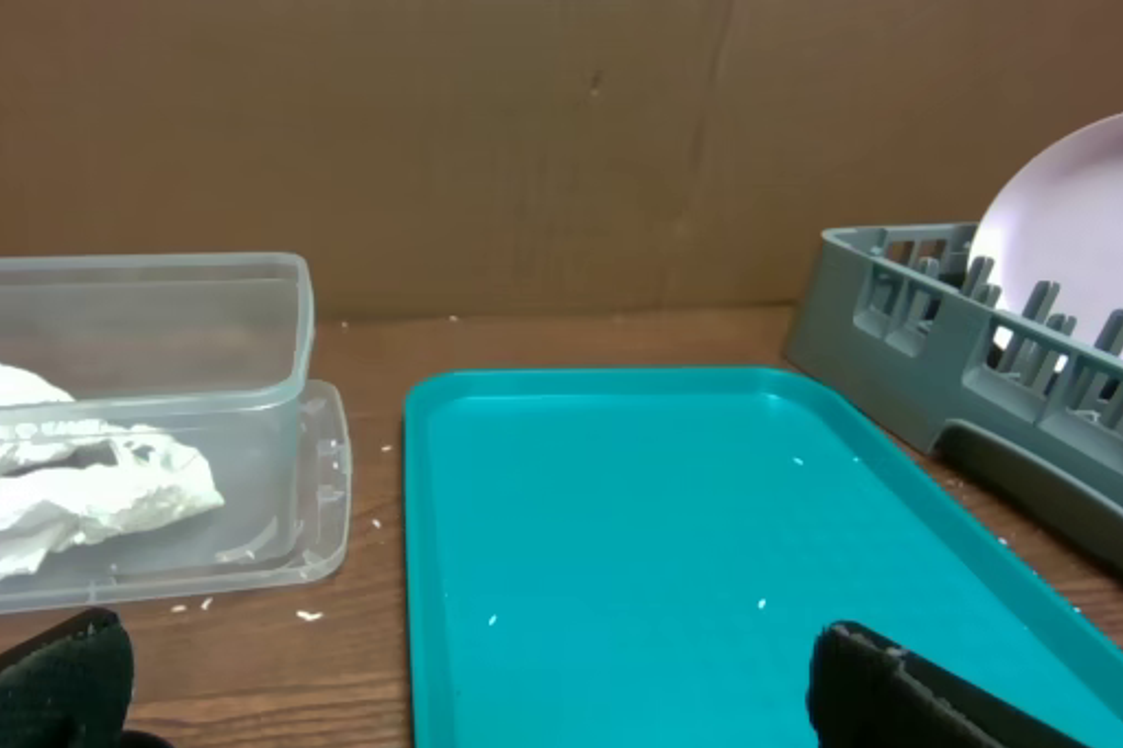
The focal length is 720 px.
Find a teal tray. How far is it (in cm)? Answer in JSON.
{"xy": [670, 514], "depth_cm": 39.6}
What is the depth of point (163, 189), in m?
0.542
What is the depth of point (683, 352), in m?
0.589
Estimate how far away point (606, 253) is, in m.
0.633
